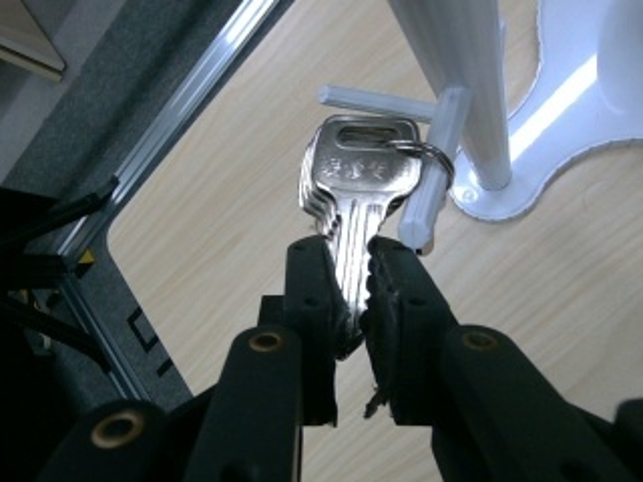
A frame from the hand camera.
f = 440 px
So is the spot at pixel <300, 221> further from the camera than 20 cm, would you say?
yes
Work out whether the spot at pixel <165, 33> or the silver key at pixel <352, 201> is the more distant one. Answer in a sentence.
Of the spot at pixel <165, 33> and the silver key at pixel <352, 201>, the one sitting further away is the spot at pixel <165, 33>.
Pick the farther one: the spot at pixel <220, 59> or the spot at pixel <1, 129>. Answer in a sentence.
Out of the spot at pixel <220, 59> and the spot at pixel <1, 129>, the one further from the camera is the spot at pixel <1, 129>.
